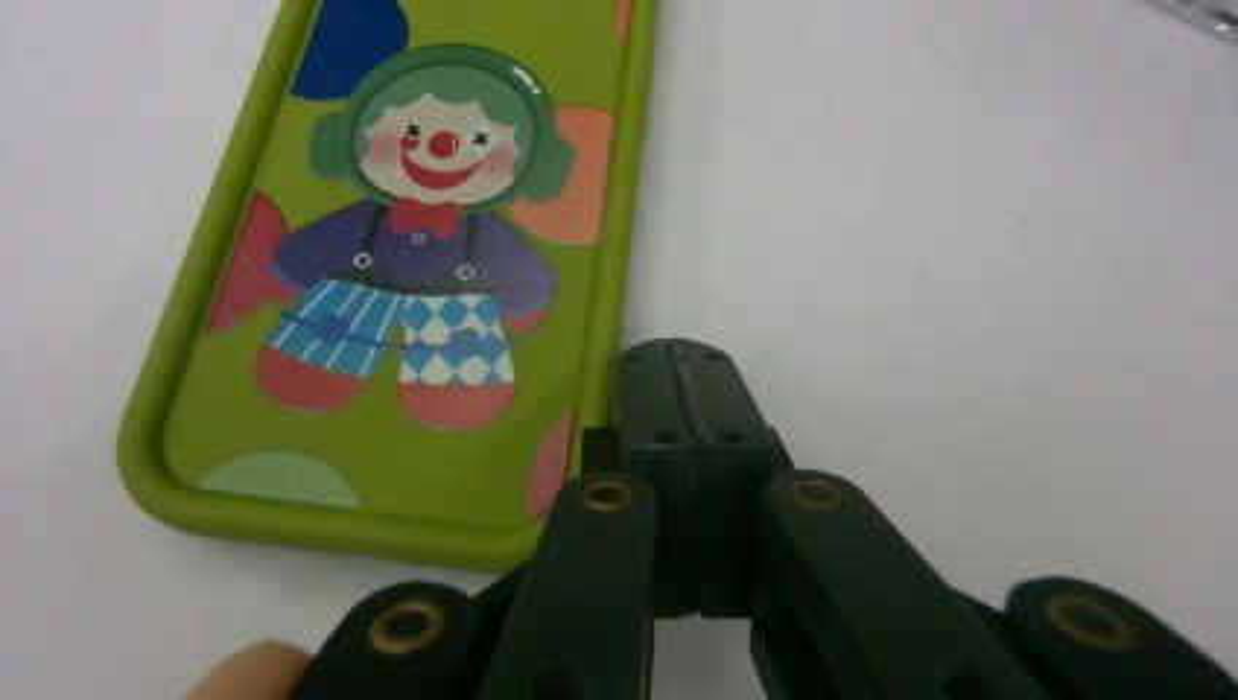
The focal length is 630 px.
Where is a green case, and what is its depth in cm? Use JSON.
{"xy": [372, 389], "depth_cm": 10.5}
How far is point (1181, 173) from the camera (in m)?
0.14
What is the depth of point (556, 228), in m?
0.12
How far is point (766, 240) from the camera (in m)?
0.13
